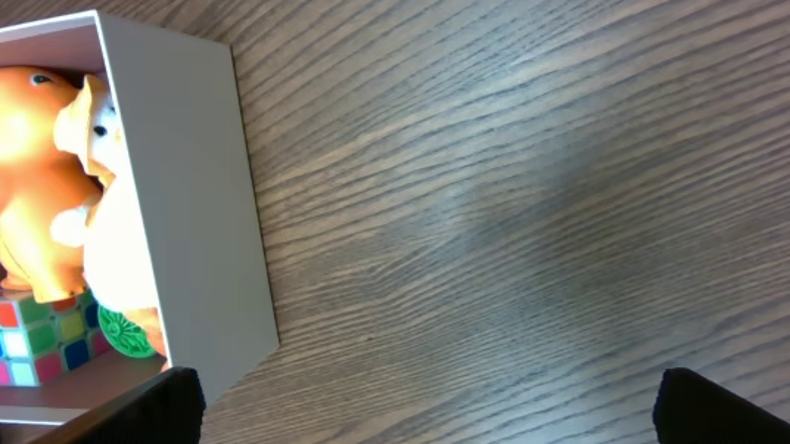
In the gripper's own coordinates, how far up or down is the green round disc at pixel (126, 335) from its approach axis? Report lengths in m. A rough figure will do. In the end effector's frame, the vertical correction needed to align with the green round disc at pixel (126, 335) is 0.12 m down.
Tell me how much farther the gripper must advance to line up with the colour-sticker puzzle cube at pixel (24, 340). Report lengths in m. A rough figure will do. Approximately 0.15 m.
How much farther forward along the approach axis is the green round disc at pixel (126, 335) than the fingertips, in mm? About 171 mm along the axis.
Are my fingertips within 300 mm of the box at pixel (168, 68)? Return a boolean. true
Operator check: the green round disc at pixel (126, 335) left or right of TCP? I'm going with left.
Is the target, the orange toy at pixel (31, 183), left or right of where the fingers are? Left!
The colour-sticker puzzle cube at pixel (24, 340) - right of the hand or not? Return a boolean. false
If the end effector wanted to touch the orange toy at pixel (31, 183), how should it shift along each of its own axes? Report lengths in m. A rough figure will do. In the end effector's own frame, reaching the orange toy at pixel (31, 183) takes a move of 0.22 m to the left, 0.02 m down and 0.18 m forward.
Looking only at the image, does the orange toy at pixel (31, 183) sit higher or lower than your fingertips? The orange toy at pixel (31, 183) is higher in the image.
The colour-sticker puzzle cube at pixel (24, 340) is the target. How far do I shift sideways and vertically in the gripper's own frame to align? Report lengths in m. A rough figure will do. You'd move 0.24 m to the left and 0.11 m down.
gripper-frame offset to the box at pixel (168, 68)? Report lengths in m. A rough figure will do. The fingertips will meet the box at pixel (168, 68) after a gripper-frame move of 0.13 m to the left, 0.04 m up and 0.17 m forward.
